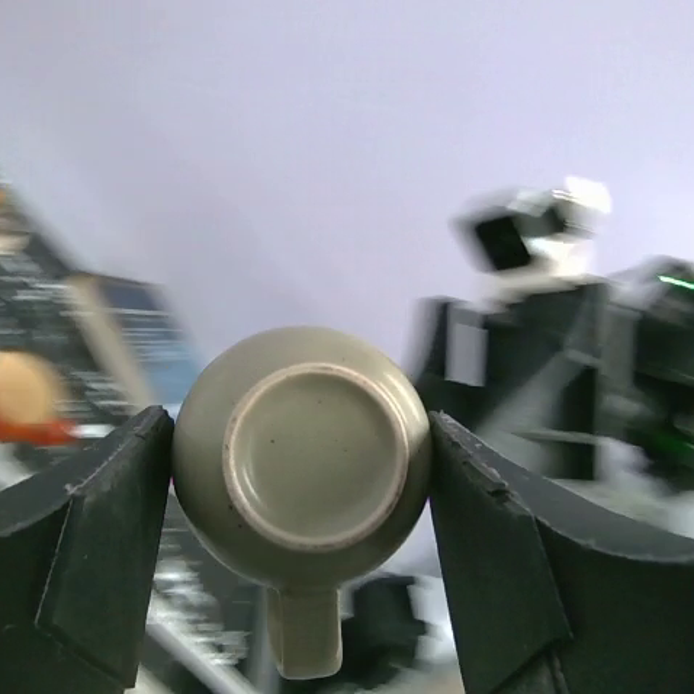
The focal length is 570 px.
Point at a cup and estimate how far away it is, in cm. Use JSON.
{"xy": [302, 439], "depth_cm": 11.8}
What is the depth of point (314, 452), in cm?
11.8
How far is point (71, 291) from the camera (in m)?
0.609
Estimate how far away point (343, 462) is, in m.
0.119
